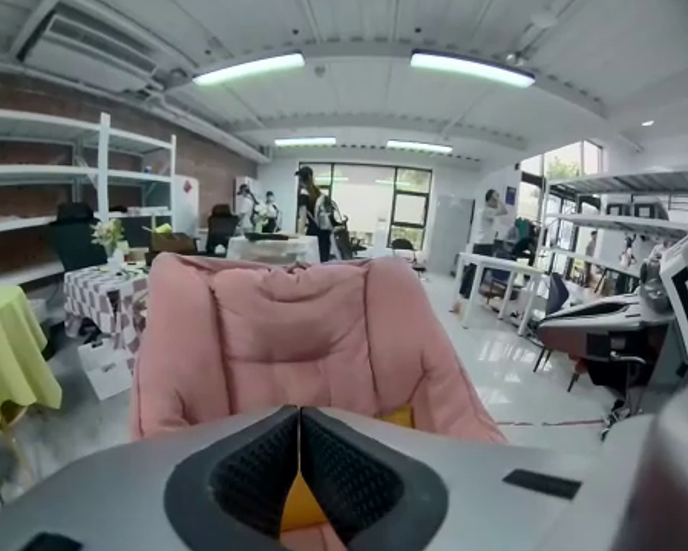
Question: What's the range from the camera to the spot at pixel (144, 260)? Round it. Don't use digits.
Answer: Four feet

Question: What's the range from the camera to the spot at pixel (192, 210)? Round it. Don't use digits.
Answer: Nine feet

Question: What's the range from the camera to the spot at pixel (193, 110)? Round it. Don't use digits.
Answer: Nine feet

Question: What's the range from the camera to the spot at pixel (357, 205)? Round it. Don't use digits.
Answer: Seventeen feet

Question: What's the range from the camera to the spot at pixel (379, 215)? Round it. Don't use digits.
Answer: Seventeen feet

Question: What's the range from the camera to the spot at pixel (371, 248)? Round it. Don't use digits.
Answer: Eighteen feet

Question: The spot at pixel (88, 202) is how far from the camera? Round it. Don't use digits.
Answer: Five feet

